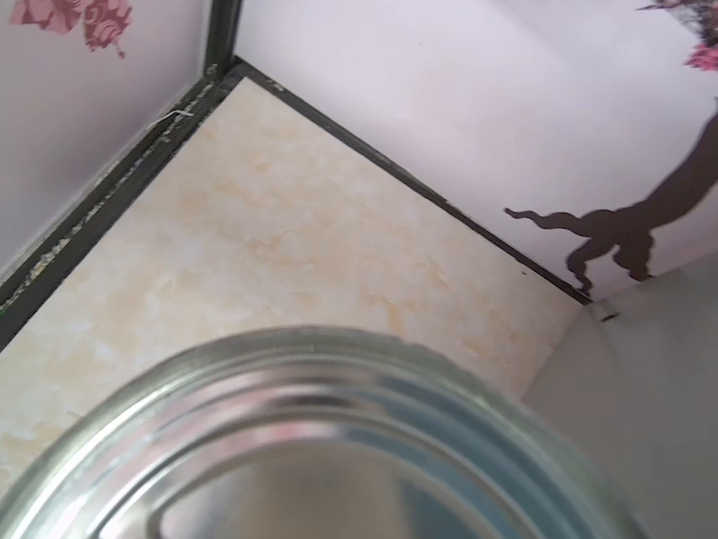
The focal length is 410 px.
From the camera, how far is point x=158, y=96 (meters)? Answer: ~0.486 meters
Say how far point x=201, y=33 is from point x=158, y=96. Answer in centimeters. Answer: ~9.9 centimeters
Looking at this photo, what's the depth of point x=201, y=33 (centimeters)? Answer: ~51.2 centimeters
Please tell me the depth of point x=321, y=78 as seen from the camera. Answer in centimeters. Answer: ~56.1 centimeters
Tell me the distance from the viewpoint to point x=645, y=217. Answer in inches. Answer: ~23.1 inches
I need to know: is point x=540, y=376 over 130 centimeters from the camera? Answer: no
